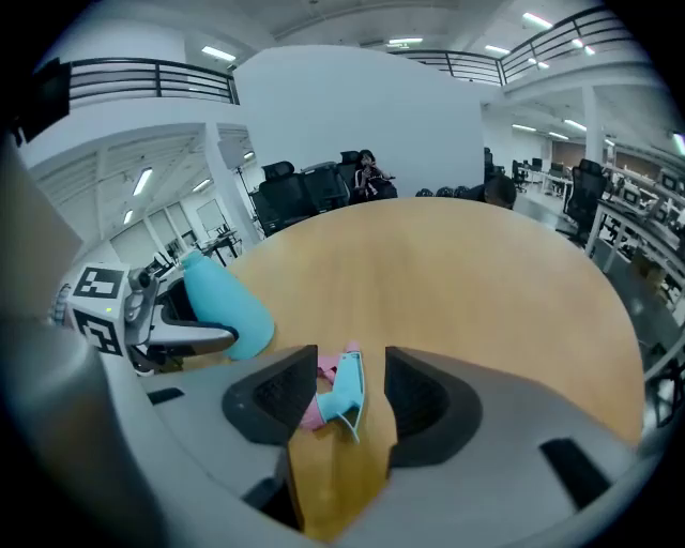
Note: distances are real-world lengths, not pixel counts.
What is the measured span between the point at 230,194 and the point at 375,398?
285.9 cm

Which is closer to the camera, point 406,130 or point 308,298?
point 308,298

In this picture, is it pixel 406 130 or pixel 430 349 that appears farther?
pixel 406 130

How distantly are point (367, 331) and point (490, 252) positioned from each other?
0.884 ft

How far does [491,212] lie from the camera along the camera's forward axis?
0.377m

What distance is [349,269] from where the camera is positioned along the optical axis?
11.59 inches

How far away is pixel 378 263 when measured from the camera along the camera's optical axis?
11.31 inches

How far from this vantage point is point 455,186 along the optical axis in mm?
2062

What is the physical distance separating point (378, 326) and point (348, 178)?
7.030 feet

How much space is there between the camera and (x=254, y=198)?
6.787 ft

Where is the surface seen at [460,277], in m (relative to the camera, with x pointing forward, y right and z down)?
(0.209, 0.170, 0.010)

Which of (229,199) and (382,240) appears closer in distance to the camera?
(382,240)

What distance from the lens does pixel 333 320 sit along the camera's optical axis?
0.204 m

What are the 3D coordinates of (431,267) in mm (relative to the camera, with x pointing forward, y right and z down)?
(244, 140, -6)

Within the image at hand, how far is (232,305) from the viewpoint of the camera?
0.156 meters

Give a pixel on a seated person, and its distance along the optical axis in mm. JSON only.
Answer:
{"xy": [367, 171], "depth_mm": 1781}

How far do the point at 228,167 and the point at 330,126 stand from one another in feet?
5.063

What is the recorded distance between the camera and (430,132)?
1.692 meters
